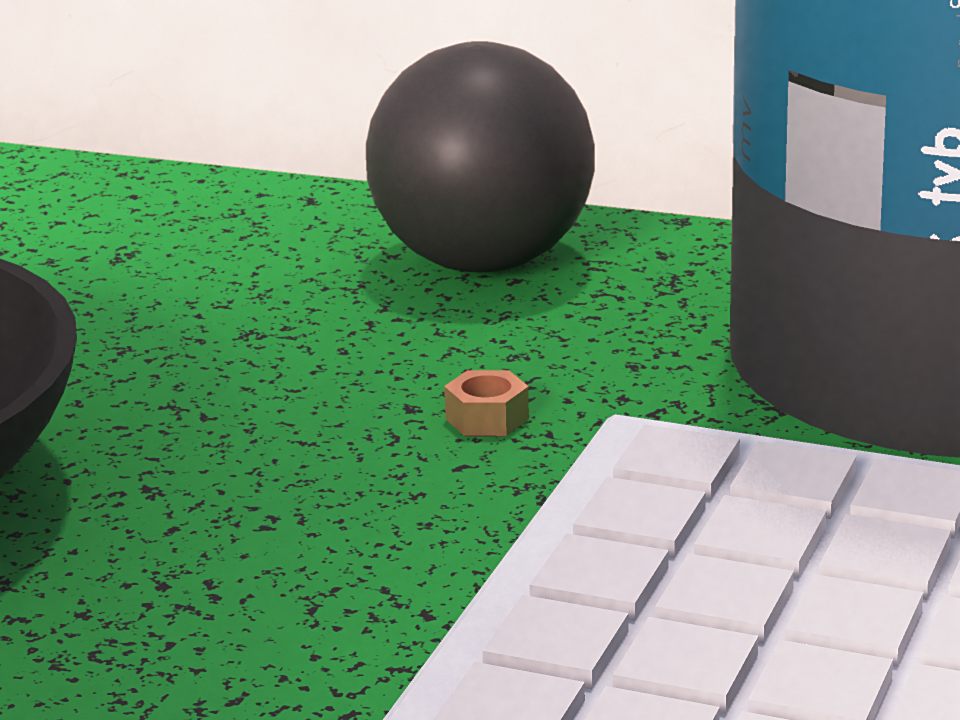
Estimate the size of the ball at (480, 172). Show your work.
Real span ≈ 4.5 cm
Edges: (480, 41), (480, 271)
Apparent span = 271 − 41 = 230 px
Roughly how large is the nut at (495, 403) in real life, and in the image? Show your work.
Real span ≈ 1.5 cm
Edges: (445, 403), (528, 403)
Apparent span = 528 − 445 = 83 px
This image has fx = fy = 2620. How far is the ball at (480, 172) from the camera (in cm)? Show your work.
Depth = focal length × real span / apparent span = 2620 × 4.5 / 230 = 51.3 cm
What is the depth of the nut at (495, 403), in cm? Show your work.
Depth = focal length × real span / apparent span = 2620 × 1.5 / 83 = 47.3 cm
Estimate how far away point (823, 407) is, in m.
0.455
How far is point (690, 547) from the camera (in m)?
0.393
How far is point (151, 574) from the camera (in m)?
0.418
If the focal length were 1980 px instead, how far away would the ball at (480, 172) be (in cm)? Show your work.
Depth = focal length × real span / apparent span = 1980 × 4.5 / 230 = 38.7 cm
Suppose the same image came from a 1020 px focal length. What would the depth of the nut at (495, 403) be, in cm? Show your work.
Depth = focal length × real span / apparent span = 1020 × 1.5 / 83 = 18.4 cm
